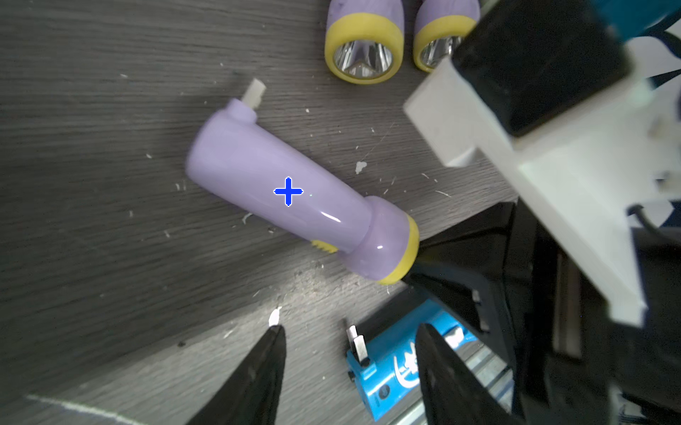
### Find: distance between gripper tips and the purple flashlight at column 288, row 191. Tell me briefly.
Something like 0.062 meters.

